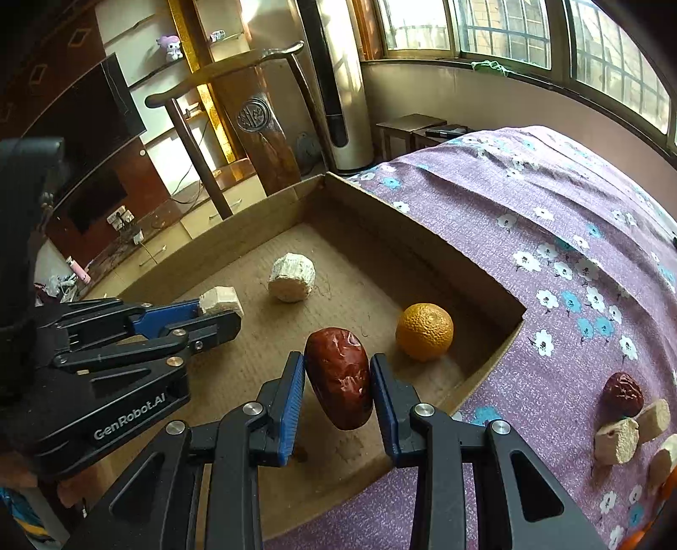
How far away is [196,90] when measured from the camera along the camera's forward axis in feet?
3.82

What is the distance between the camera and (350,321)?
16.6 cm

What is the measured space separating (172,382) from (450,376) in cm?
14.0

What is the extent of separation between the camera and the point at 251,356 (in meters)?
0.16

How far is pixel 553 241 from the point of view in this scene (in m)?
0.18

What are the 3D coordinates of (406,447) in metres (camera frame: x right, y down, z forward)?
(0.021, 0.045, 0.063)

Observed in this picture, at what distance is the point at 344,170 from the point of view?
180.0 centimetres

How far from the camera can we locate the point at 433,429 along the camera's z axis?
0.07m

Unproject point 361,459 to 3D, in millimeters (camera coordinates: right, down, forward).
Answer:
(14, 88, 116)

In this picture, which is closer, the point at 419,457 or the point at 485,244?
the point at 419,457

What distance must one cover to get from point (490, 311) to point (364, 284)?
0.09 m

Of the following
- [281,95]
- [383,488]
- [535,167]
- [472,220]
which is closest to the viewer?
[383,488]

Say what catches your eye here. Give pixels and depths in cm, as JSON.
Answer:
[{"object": "shallow cardboard box", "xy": [484, 278], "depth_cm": 13.2}, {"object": "bedspread", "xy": [550, 203], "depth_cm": 21.6}, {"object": "red date", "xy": [339, 377], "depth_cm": 10.2}, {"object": "pale chunk", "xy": [292, 277], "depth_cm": 16.0}, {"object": "orange", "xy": [424, 331], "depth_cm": 12.7}]

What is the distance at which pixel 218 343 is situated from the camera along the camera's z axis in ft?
0.44

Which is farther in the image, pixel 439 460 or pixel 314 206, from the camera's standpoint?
pixel 314 206

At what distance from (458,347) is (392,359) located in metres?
0.04

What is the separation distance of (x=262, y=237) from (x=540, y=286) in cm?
24.4

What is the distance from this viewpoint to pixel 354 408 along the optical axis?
0.325 ft
